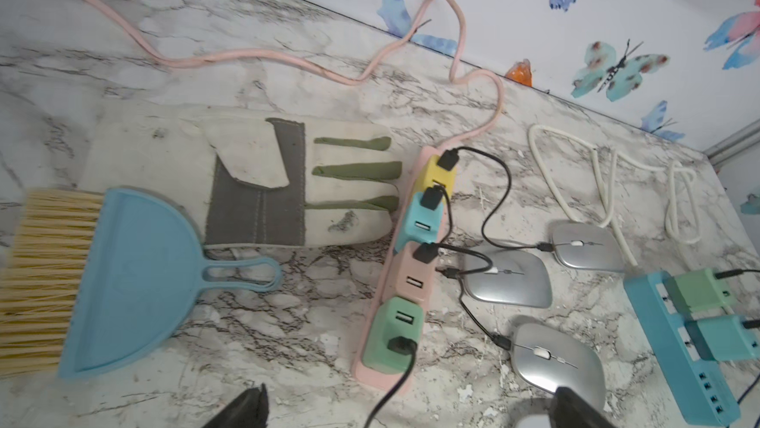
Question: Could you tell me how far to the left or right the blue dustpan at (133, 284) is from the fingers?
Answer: 7.4 inches to the left

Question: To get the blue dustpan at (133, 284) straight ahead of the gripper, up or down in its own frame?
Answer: Down

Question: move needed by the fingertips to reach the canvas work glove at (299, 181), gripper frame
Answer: 3.9 inches to the left, then 0.2 inches up, then 8.1 inches forward

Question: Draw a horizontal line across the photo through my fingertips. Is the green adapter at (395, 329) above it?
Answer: Yes

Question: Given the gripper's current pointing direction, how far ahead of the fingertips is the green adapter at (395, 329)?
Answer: Around 3.0 inches

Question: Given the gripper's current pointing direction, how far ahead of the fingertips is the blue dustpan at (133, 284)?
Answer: Around 4.0 inches

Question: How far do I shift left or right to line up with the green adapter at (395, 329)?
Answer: 0.2 inches to the left

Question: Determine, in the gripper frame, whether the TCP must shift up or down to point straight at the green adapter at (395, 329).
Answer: Down

